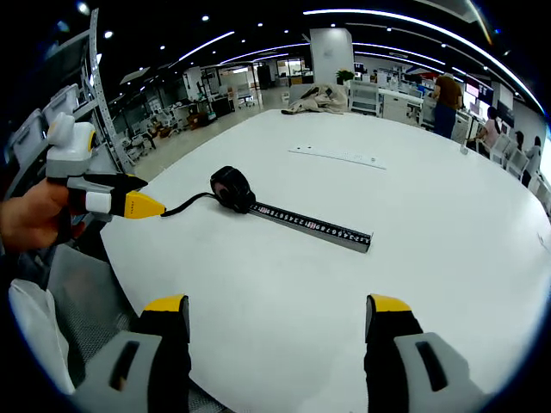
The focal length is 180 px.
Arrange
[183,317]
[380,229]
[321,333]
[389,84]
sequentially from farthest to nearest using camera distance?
[389,84]
[380,229]
[321,333]
[183,317]

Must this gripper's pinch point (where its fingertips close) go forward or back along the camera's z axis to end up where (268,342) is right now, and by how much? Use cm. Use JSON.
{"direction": "forward", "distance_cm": 6.1}

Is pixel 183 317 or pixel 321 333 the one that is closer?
pixel 183 317

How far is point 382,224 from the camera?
298 millimetres

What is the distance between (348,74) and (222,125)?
303.3cm

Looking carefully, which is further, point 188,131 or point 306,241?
point 188,131

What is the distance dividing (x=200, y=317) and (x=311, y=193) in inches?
12.46

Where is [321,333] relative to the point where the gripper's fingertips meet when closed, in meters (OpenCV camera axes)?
(0.049, 0.089, 0.062)

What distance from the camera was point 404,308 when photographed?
0.08m

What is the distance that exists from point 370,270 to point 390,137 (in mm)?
615

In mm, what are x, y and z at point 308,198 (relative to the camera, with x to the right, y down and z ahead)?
(62, -29, 375)

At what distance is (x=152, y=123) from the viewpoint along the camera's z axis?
4016 millimetres

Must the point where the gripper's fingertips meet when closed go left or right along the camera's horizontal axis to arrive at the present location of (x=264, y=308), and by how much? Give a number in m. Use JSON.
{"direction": "left", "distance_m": 0.023}

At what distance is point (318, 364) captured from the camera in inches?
6.18

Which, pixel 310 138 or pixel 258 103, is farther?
pixel 258 103

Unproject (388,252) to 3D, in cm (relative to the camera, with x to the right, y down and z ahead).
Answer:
(17.9, 6.6, 25.4)

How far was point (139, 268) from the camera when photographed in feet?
0.94

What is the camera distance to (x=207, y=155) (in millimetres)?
630

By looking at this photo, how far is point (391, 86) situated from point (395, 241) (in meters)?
5.82

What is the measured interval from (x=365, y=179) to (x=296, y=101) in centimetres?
98.6

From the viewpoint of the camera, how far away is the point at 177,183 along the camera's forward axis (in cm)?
50.8

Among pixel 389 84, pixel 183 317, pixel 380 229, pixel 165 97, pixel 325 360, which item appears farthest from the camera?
pixel 165 97

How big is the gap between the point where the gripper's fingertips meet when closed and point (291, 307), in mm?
115

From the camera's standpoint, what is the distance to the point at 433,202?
31.5 centimetres

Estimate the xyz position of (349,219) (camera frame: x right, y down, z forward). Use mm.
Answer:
(130, 14, 317)

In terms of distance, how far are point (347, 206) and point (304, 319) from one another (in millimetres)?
229

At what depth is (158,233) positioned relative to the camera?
1.162ft
